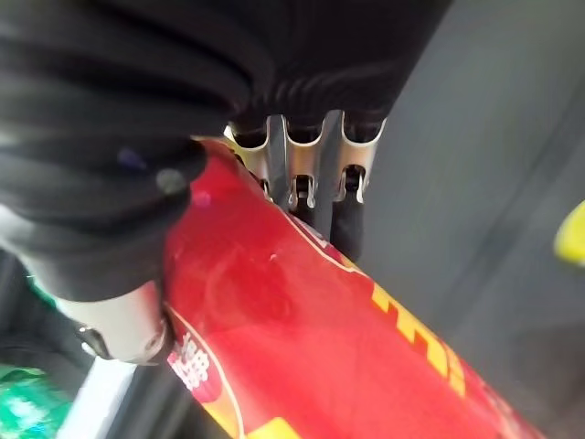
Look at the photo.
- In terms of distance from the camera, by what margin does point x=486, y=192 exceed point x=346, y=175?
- 31.0 centimetres
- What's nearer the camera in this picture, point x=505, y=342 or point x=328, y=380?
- point x=328, y=380
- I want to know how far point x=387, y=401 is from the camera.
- 9.1 centimetres
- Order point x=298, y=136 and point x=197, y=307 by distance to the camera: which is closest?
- point x=197, y=307
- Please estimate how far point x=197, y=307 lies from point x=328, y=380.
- 4.7 centimetres
